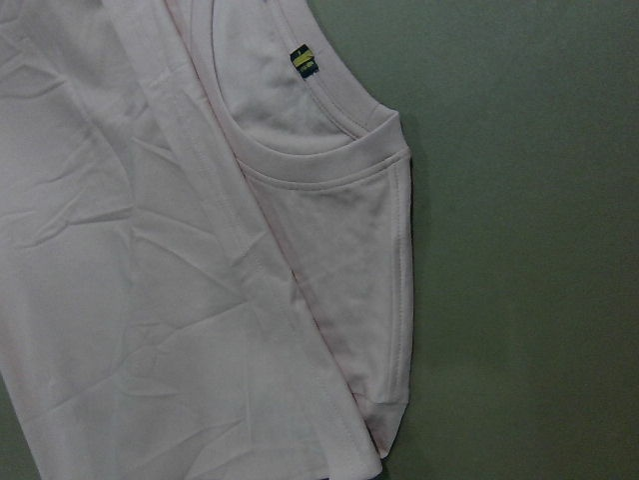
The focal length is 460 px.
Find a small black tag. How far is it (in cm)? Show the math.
Location: (303, 59)
Edges: (297, 49), (313, 73)
Apparent span = sqrt((313 - 297)^2 + (73 - 49)^2) = 29 px
Actual span: about 1.8 cm
Depth = focal length * actual span / apparent span = 460 * 1.8 / 29 = 28.6 cm
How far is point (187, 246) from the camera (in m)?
0.303
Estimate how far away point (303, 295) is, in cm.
27.3
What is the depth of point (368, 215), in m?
0.255
